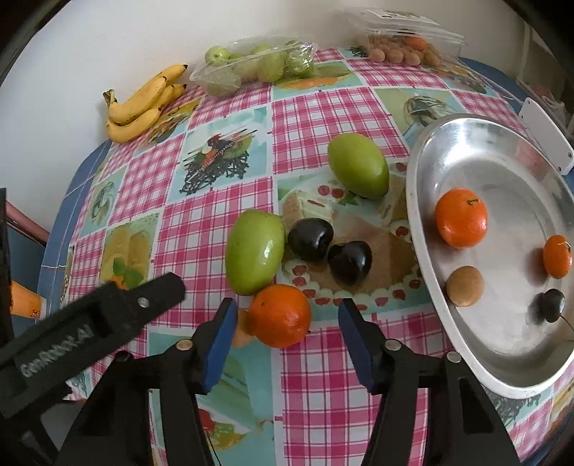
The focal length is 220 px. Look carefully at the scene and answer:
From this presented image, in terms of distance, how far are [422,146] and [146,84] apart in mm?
488

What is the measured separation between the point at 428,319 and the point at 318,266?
0.08 meters

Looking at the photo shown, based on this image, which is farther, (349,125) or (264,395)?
(349,125)

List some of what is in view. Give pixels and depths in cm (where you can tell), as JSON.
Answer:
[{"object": "brown round fruit", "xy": [465, 286], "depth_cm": 9.7}, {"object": "small tan fruit", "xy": [239, 333]}, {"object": "checked tablecloth", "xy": [323, 376], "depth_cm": 11.7}, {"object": "green mango", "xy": [255, 256], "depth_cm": 12.6}, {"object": "dark cherry", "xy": [553, 305]}, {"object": "orange", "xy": [281, 315], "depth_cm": 11.1}]

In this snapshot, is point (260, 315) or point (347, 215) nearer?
point (260, 315)

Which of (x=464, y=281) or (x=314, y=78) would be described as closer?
(x=464, y=281)

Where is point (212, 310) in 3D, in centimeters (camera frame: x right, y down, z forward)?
(-5.5, 4.8, 15.2)

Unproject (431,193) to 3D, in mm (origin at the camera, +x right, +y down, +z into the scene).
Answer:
(107, -39, 133)

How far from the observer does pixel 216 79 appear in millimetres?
229

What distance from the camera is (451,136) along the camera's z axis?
0.13m

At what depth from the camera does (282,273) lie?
150 mm

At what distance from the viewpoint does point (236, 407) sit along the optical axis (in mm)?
120

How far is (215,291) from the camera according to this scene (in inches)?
6.20

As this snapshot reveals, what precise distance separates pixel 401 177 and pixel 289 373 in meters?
0.17

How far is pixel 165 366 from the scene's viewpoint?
0.06 meters

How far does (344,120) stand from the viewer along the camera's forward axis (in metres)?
0.19

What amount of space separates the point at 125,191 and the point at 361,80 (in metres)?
0.36

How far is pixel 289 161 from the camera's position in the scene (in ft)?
0.61
